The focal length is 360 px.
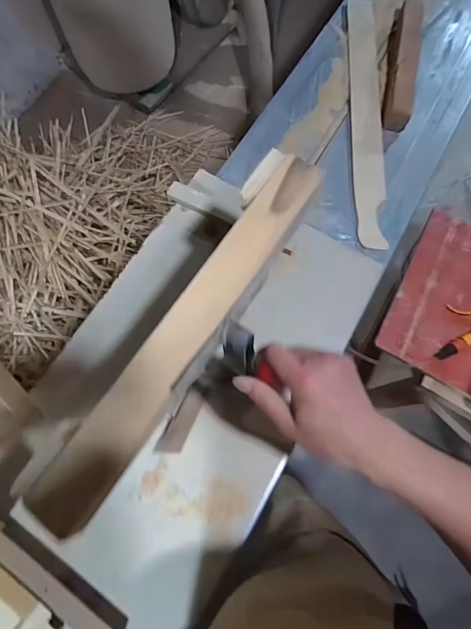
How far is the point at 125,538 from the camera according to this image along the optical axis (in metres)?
0.534

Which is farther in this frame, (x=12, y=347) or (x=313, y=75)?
(x=12, y=347)

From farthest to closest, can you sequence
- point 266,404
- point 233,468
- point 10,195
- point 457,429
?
1. point 10,195
2. point 457,429
3. point 233,468
4. point 266,404

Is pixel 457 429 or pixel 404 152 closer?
pixel 404 152

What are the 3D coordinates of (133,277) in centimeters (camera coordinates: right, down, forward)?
(-17.9, -6.5, 64.4)

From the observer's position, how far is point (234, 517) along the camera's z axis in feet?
1.780

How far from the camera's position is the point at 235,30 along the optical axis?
7.646ft

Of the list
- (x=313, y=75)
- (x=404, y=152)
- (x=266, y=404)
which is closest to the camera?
(x=266, y=404)

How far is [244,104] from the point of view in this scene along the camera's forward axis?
1.996 metres

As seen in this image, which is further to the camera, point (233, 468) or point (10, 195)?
point (10, 195)

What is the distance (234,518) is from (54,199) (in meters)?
1.051

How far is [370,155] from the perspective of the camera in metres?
0.753

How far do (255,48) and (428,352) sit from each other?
6.123ft

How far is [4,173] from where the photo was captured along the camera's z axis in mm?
1094

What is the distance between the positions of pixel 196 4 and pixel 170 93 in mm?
572

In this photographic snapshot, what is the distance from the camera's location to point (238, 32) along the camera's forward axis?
229.8cm

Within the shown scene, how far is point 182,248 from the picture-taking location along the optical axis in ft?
2.175

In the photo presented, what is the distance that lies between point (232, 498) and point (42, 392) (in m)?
0.329

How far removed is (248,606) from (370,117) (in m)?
0.897

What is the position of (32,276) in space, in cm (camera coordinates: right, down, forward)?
(-62.2, -11.8, 112.7)

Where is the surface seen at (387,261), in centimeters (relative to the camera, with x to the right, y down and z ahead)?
(28.4, -9.9, 67.3)

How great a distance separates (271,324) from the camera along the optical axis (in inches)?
31.37

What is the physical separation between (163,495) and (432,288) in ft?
2.310
